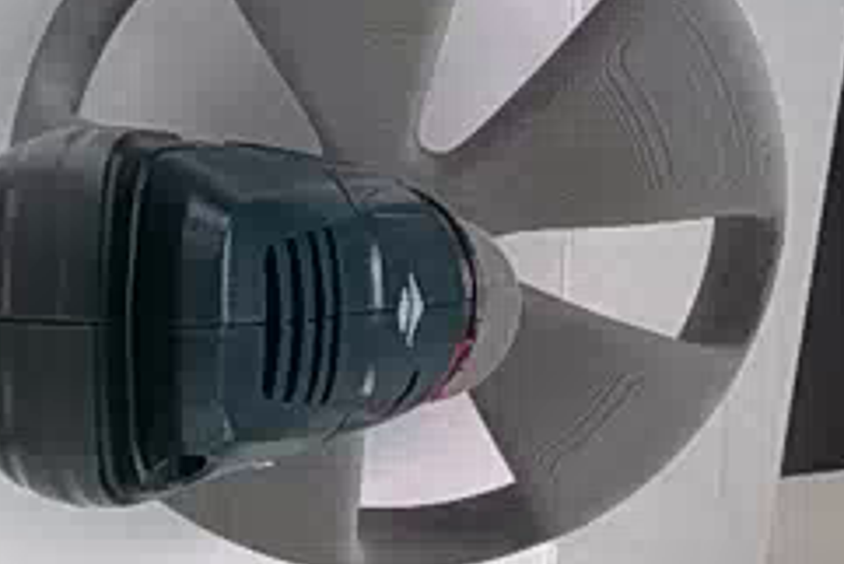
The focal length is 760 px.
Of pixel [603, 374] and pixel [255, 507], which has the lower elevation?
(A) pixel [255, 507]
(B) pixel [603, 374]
(A) pixel [255, 507]
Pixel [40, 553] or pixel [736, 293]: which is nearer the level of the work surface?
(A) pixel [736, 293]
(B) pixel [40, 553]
(B) pixel [40, 553]
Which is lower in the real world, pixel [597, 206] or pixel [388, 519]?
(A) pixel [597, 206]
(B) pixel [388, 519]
(B) pixel [388, 519]
